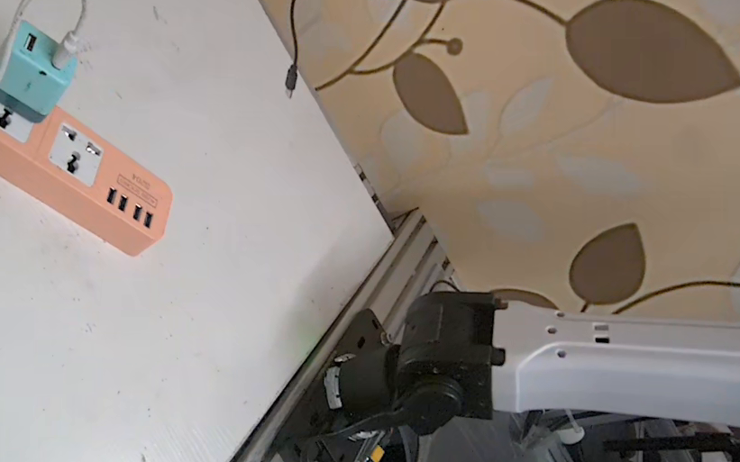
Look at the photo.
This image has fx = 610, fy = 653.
**Question:** Tell me if the spot at 606,72 is nearer to the camera than 100 cm. Write 1 for yes and 0 for no.
**Answer:** 1

**Question:** is the spot at 495,222 closer than 100 cm to the camera
Write 1 for yes and 0 for no.
**Answer:** 1

**Question:** What is the distance between the camera and the spot at 172,347? Round it.
**Answer:** Around 41 cm

**Question:** Out of the spot at 680,384 and the spot at 198,148, which is closer in?
**Answer:** The spot at 680,384

**Question:** Range to the spot at 86,233? Round it.
**Answer:** Around 39 cm

